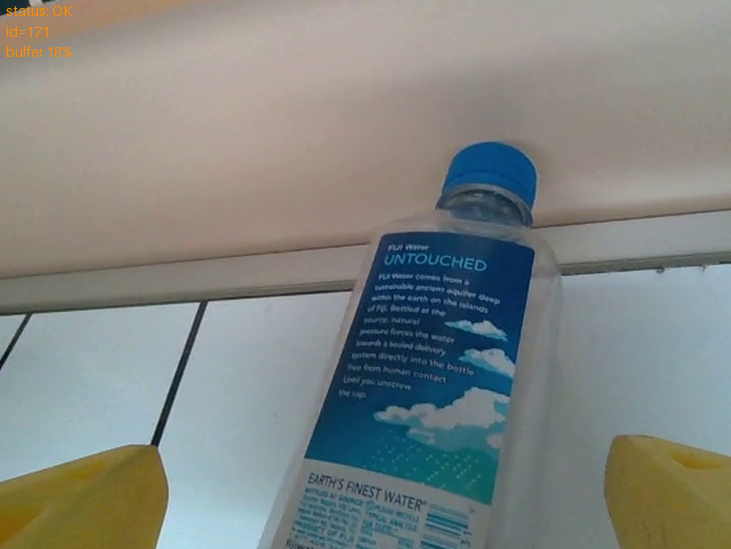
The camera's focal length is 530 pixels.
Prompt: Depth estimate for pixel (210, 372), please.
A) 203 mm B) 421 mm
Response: A

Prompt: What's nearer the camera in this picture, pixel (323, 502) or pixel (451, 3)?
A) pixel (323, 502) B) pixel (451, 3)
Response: A

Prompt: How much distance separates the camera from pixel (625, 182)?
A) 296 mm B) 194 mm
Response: B

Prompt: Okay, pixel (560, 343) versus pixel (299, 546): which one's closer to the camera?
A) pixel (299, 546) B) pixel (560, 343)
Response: A

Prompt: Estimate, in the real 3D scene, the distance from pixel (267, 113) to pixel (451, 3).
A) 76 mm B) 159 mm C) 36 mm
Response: A

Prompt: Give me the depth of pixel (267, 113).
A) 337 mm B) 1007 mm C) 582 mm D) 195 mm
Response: D

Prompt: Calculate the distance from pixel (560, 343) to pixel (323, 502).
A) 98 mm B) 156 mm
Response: A

